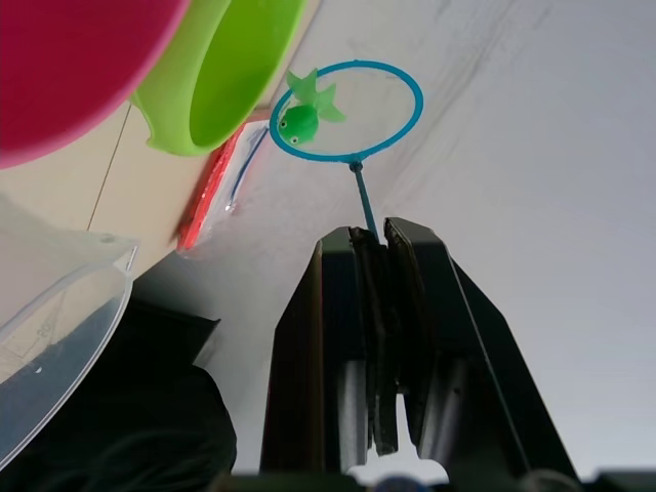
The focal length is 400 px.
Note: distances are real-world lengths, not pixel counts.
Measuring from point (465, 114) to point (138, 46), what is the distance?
59.8 cm

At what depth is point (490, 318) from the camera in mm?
65

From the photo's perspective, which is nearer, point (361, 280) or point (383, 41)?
point (361, 280)

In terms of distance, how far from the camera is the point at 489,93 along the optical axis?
2.006 feet

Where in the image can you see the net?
(346, 110)

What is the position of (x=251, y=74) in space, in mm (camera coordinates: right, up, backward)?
(-43, 94, -222)

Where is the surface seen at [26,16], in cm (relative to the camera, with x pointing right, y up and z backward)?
(-8.8, 6.6, -11.6)

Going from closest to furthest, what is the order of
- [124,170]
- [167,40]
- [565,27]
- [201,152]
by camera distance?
[167,40] → [201,152] → [124,170] → [565,27]

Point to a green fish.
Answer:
(302, 121)

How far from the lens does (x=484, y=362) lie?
0.06 meters

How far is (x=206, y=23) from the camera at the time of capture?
13.5cm

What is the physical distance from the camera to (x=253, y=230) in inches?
30.38

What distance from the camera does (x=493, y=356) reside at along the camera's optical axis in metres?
0.06

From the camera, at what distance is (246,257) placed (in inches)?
31.64

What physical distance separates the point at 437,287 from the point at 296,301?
0.02 m

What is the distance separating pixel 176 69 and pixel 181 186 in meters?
0.31

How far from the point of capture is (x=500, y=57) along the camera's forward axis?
1.939 ft

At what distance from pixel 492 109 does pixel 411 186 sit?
6.79 inches

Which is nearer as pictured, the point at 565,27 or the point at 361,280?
the point at 361,280
